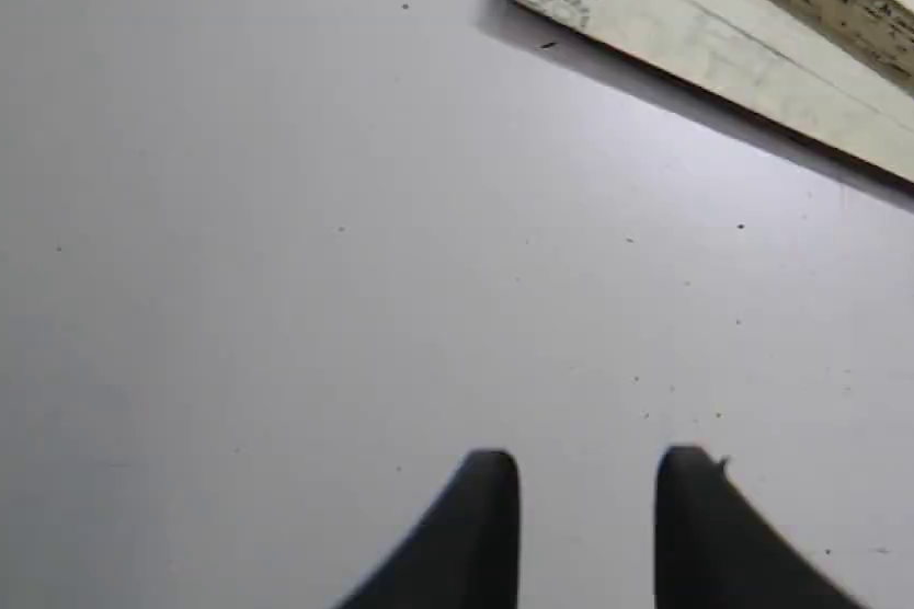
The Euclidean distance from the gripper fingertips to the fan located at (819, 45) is 237 mm.
